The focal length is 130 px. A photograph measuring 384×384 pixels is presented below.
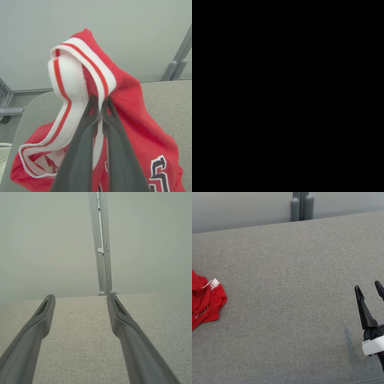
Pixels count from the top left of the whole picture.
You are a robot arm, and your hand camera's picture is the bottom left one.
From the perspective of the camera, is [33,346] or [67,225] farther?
[67,225]

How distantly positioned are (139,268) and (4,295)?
900 mm

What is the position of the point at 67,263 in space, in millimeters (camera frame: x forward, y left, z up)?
(734, 161, 138)

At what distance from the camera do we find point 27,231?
67.0 centimetres

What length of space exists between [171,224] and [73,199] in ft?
1.525

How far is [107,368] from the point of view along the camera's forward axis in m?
0.231

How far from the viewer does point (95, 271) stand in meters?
0.744

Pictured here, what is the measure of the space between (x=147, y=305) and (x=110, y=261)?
38.5 centimetres

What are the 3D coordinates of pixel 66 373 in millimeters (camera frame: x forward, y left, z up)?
(225, 52, -150)

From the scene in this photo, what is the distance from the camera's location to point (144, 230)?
651mm

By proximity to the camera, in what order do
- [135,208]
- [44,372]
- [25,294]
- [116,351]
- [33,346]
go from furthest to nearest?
[25,294], [135,208], [116,351], [44,372], [33,346]

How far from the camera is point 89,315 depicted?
0.370m

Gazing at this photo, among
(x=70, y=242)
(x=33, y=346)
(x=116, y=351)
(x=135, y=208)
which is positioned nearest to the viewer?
(x=33, y=346)

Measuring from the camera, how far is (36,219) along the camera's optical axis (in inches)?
25.30

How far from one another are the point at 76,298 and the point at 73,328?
0.602 ft

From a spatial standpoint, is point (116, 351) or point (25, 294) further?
point (25, 294)

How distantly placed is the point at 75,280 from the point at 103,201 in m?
0.423

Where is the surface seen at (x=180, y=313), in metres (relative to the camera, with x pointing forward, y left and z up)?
(0.354, -0.206, -0.064)

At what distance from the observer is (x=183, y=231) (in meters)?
0.644

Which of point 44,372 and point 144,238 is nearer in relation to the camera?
point 44,372

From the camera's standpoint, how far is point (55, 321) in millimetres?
354

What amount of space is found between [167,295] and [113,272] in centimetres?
34.4

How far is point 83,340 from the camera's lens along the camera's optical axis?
28.6 centimetres
